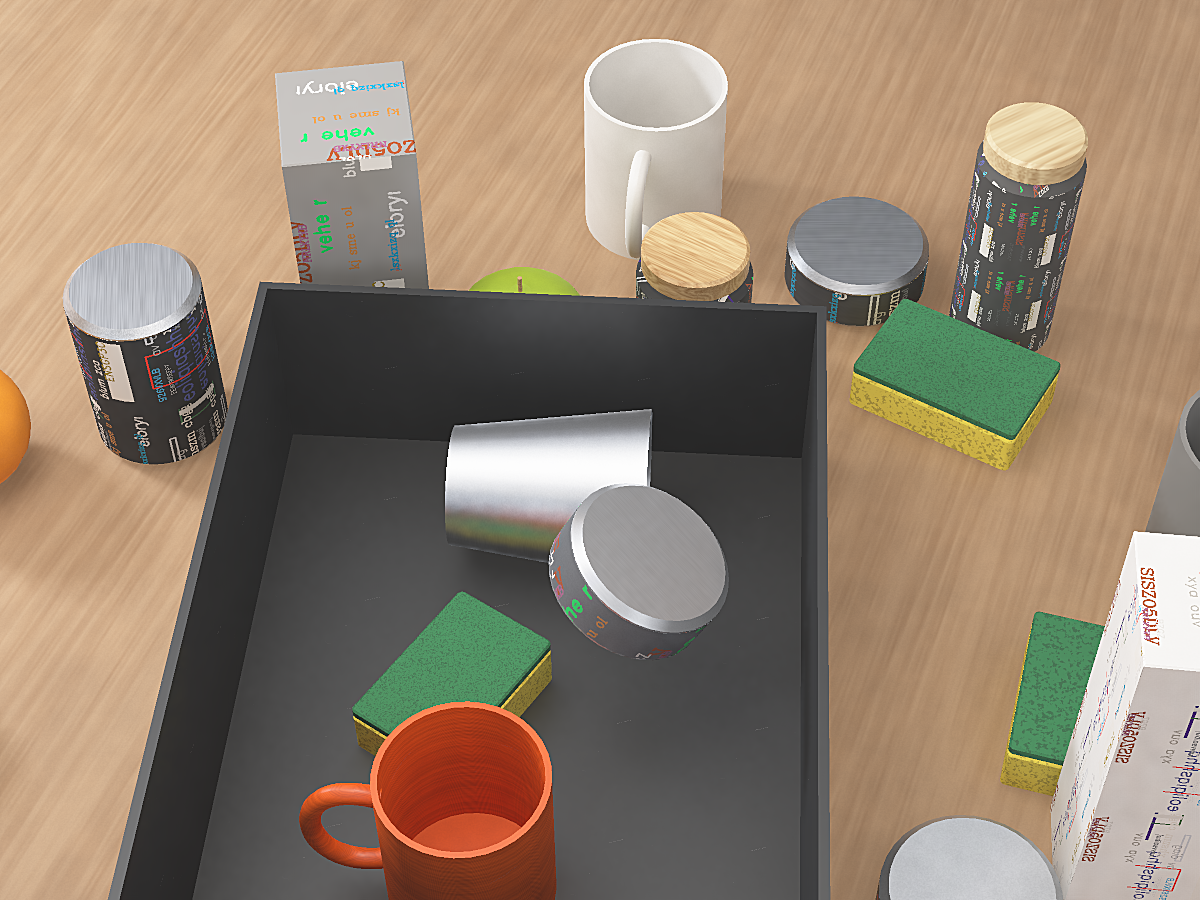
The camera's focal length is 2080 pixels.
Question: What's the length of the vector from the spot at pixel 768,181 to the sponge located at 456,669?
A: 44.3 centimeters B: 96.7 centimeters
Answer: A

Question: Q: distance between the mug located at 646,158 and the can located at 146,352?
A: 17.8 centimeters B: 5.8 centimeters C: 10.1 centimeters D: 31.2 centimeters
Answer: D

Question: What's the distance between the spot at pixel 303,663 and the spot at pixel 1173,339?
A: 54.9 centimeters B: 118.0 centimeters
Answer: A

